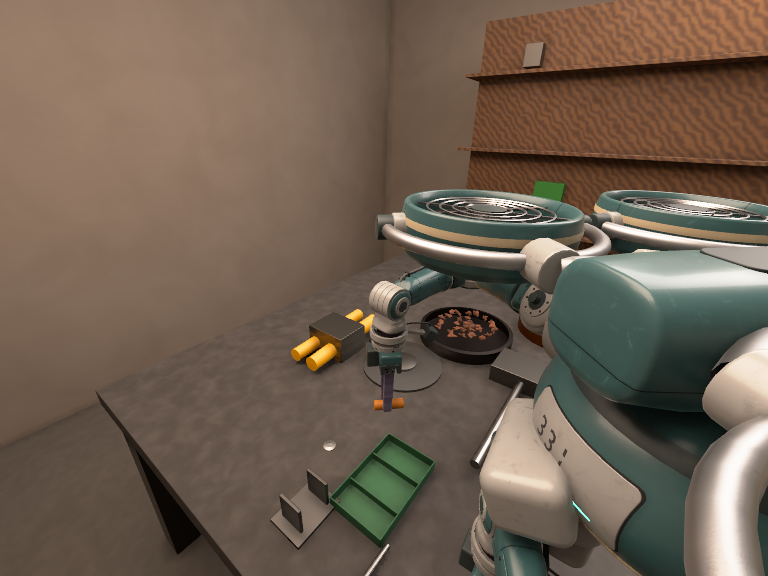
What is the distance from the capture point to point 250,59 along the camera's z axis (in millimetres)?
2213

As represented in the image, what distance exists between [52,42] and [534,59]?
8.098 ft

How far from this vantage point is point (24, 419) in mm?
1781

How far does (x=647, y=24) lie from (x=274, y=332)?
95.38 inches

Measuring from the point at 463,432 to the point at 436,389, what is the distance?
6.99 inches

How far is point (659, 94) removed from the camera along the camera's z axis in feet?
5.93

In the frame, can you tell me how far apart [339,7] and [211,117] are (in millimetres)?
1456

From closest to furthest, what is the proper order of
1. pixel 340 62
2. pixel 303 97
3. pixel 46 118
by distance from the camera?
pixel 46 118 → pixel 303 97 → pixel 340 62

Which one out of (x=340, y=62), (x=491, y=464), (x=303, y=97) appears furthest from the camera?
(x=340, y=62)

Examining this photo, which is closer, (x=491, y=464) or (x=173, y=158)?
(x=491, y=464)

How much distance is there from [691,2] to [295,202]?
2621 millimetres

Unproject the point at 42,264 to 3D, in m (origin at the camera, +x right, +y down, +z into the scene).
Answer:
(-1.704, -0.117, 1.675)

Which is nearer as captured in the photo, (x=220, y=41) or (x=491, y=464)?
(x=491, y=464)

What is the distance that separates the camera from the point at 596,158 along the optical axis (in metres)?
2.06

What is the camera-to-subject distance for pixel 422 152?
11.002ft

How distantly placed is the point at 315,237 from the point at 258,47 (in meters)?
1.44

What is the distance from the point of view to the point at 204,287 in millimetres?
2379

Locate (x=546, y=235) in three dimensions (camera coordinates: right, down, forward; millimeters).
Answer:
(176, -57, 364)

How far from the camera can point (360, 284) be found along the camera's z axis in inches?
71.57

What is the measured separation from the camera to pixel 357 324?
1.25 m

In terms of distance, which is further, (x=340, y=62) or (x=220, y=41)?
(x=340, y=62)

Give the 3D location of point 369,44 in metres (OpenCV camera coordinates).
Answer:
(-0.130, -2.175, 3.000)

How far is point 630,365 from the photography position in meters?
0.21
